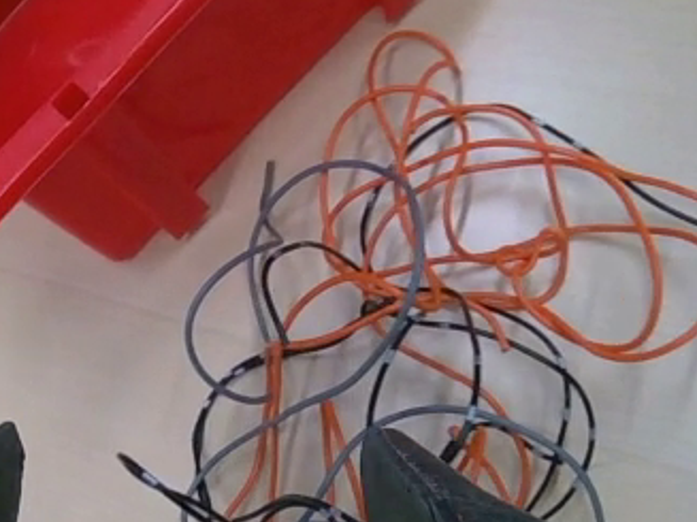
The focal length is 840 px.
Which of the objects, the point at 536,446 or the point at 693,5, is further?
the point at 693,5

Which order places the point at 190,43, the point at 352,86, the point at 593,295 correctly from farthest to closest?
1. the point at 352,86
2. the point at 593,295
3. the point at 190,43

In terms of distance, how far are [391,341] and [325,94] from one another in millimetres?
80

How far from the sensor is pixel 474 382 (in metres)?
0.227

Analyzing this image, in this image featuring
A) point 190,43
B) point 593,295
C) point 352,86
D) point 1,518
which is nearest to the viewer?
point 1,518

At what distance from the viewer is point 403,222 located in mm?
241

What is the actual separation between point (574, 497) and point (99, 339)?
14.2 cm

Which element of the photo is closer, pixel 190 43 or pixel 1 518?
pixel 1 518

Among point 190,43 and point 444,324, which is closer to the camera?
point 190,43

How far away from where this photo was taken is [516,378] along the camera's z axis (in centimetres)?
22.7

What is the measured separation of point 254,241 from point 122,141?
6.0 cm

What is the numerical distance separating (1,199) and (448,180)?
12.2 cm

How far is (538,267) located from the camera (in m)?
0.235

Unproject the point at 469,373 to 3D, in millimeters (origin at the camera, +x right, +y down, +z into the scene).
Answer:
(32, 31, 229)

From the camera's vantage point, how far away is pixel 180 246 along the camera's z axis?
0.830 feet

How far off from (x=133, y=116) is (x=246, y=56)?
1.55 inches

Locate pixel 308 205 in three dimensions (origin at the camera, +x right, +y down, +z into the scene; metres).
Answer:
(-0.012, -0.016, 0.250)

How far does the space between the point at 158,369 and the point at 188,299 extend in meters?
0.023

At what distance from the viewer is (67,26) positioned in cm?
27.9

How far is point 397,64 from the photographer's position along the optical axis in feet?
0.846

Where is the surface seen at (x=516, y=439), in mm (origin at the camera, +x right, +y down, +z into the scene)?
(43, 46, 219)

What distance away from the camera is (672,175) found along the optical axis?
236 mm

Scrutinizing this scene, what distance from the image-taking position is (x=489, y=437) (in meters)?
0.222
